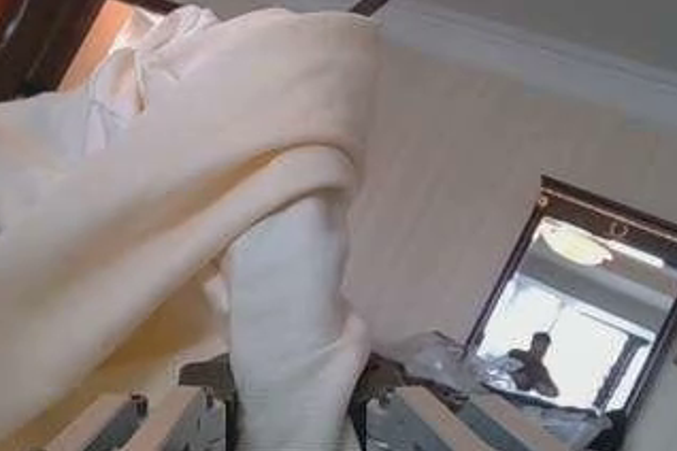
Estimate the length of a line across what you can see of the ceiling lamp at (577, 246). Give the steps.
Actual size ≈ 28.3 cm
Edge pixels: (543, 224), (602, 263)
Size in the image = √((602 - 543)² + (263 - 224)²) = 71 px
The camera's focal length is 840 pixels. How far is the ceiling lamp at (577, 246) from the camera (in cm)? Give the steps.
Depth = focal length · actual size / size in the image = 840 · 28.3 / 71 = 334.8 cm
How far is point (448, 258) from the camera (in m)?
3.82
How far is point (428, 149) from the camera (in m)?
4.03
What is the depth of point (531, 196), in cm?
371.8
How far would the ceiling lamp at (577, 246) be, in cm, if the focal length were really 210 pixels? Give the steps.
Depth = focal length · actual size / size in the image = 210 · 28.3 / 71 = 83.7 cm
